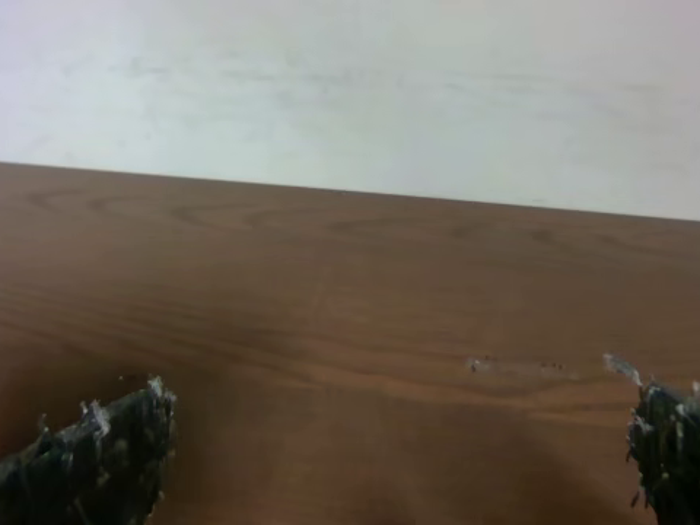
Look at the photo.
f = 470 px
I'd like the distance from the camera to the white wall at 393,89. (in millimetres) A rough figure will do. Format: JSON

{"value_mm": 560}

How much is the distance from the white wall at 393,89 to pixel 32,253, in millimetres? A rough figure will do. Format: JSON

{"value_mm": 423}

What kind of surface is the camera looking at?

It looks like a brown surface with a wood grain pattern.

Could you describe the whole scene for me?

A brown wood-grain surface fills most of the view, with a pale, whitish area above its slightly slanted edge. Two dark, ragged gripper fingers poke in at the lower left and lower right corners. Nothing is held between them, and there is only a small pale scuff or bit of tape-like residue on the wood toward the right.

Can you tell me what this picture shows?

It shows the dark, frayed tips of a gripper in front of a brown wood-grain surface, with a plain pale area beyond it.

